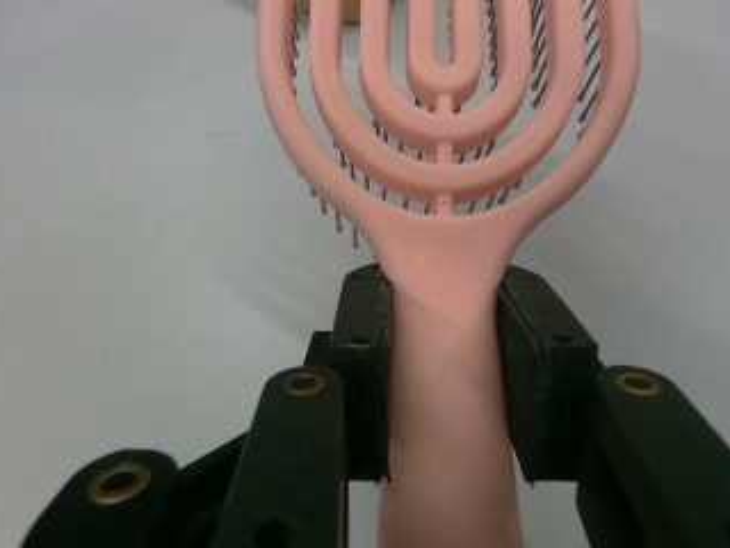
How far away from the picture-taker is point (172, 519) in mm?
60

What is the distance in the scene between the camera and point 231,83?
0.22m

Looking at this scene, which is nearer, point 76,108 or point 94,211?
point 94,211

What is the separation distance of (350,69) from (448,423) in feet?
0.60

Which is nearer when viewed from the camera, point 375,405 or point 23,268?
point 375,405

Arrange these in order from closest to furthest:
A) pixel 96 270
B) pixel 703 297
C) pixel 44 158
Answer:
pixel 703 297 → pixel 96 270 → pixel 44 158

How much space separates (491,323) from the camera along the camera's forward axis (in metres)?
0.07

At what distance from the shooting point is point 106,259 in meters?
0.19

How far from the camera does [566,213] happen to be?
0.17m

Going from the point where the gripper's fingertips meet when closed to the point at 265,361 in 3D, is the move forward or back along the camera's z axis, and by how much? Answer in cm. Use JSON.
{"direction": "forward", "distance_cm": 5.0}

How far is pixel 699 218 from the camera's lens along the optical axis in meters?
0.16

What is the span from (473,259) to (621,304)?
104 mm

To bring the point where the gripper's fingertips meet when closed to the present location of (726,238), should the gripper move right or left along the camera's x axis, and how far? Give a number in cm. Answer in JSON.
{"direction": "right", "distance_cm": 10.7}

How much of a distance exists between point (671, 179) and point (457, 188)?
0.14 m

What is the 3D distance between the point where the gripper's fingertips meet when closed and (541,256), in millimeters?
71

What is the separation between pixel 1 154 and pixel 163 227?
0.09m

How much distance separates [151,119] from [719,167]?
8.86 inches

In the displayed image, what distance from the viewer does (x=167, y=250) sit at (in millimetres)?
185

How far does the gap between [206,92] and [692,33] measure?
0.21m

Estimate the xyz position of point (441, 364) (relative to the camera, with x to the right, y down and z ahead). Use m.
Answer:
(0.011, 0.013, 0.072)

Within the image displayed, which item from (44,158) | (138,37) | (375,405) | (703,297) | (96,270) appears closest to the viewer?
(375,405)

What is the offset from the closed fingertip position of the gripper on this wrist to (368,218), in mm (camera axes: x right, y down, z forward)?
(-15, -15, -34)

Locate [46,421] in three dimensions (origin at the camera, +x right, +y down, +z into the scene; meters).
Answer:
(-0.100, 0.046, 0.161)

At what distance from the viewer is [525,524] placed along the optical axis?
0.425 ft

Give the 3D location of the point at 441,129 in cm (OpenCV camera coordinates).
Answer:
(1.2, -2.2, 7.6)

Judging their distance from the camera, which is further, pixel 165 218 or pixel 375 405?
pixel 165 218

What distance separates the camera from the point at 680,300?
15.3 centimetres
